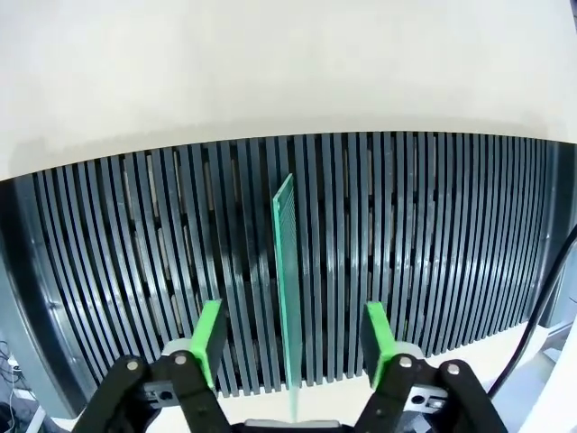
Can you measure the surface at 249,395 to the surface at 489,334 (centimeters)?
Roughly 21.9 cm.

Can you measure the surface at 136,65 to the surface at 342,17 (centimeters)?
Roughly 13.5 cm.

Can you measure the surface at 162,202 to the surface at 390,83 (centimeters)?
Roughly 16.4 cm.

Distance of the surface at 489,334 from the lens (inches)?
Depth: 9.7 in.

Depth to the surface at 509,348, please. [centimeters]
I'd estimate 29.1 cm.

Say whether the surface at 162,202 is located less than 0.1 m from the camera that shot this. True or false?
False

